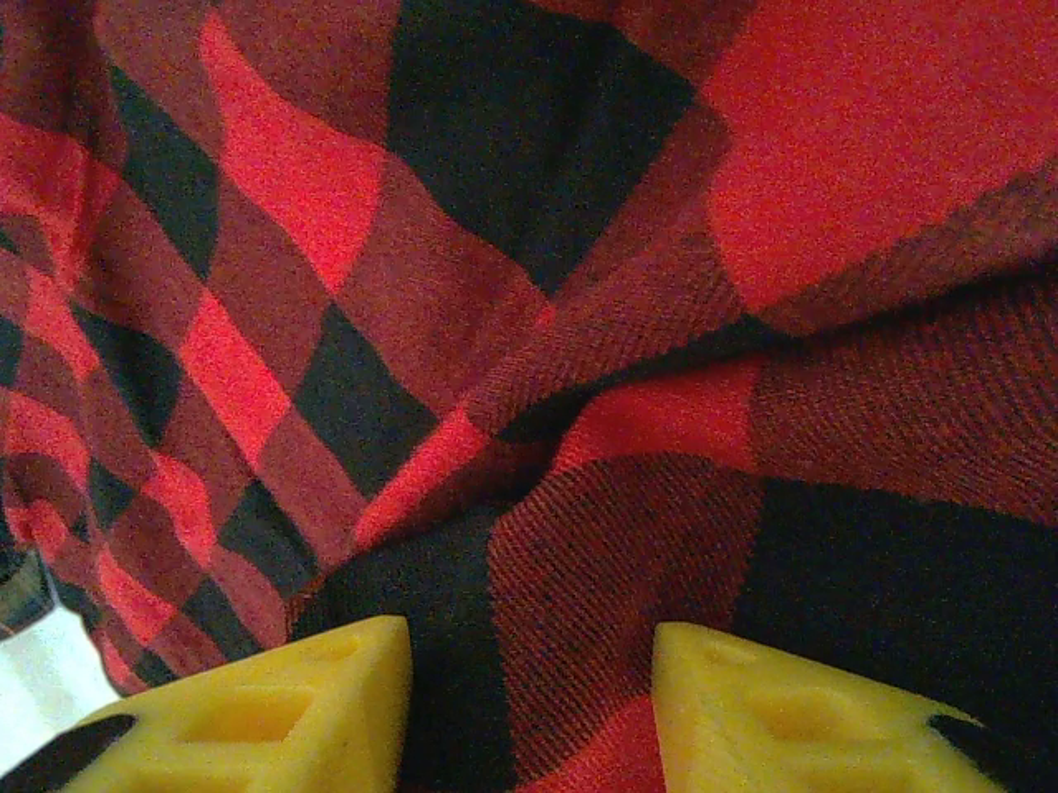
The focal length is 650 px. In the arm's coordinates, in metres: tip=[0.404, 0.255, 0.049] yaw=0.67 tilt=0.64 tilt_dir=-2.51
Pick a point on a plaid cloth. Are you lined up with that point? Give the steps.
Plaid cloth: at (354, 329)
Where the gripper would land if lowered straight down: (532, 652)
Offset right in the picture ~ -0.066 m
Offset up in the picture ~ 0.031 m
Picture right, in the arm's axes = (cos(yaw), sin(yaw)) = (cos(0.67), sin(0.67)) = (0.784, 0.621)
Picture up, in the arm's axes = (-sin(yaw), cos(yaw)) = (-0.621, 0.784)
Move = offset right * picture right + offset up * picture up = -0.066 * (0.784, 0.621) + 0.031 * (-0.621, 0.784) = (-0.071, -0.017) m
Target = tip + move = (0.404, 0.255) + (-0.071, -0.017) = (0.333, 0.238) m
Length of the move = sqrt((-0.071)**2 + (-0.017)**2) = 0.073 m
Lined up (within 0.02 m)? 0.073 >= 0.02, so no
